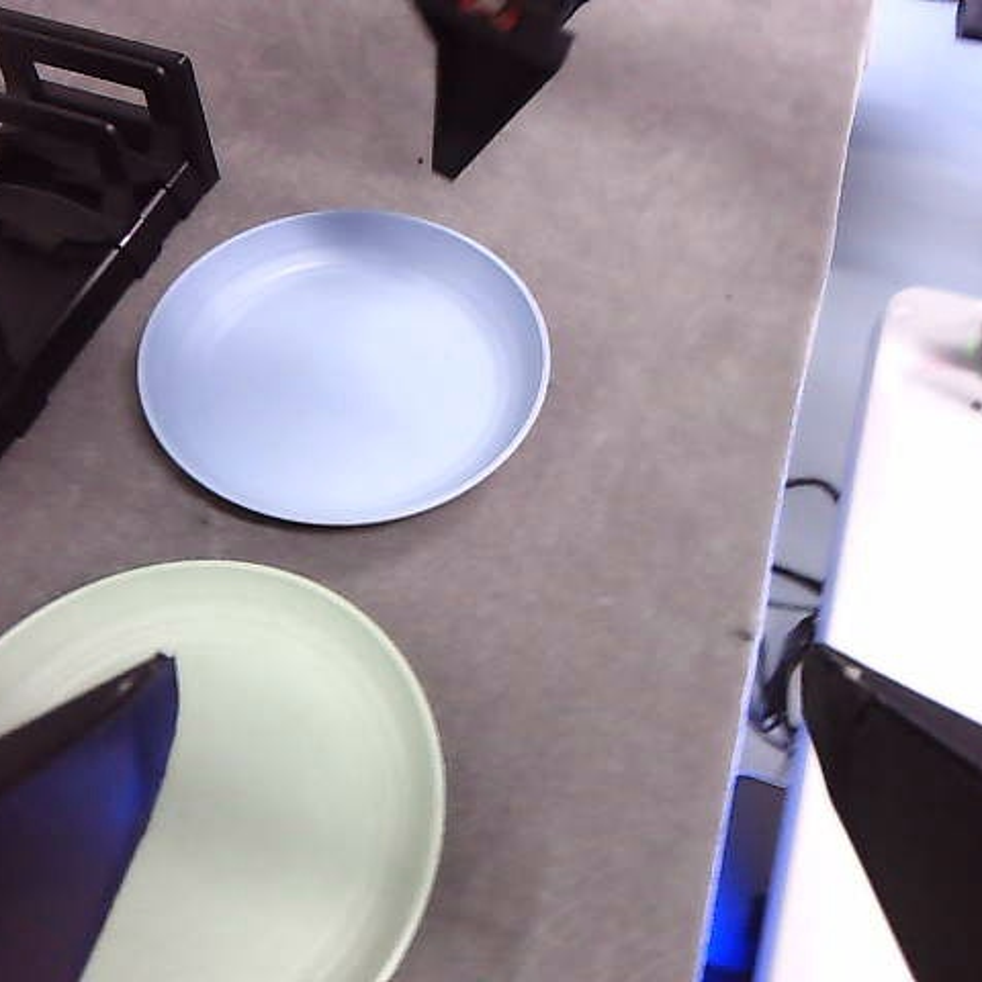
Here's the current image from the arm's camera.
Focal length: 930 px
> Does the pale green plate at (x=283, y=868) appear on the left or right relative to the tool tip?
left
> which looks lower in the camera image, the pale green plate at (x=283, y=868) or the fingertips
the pale green plate at (x=283, y=868)
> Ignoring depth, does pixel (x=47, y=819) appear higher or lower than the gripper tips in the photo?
lower
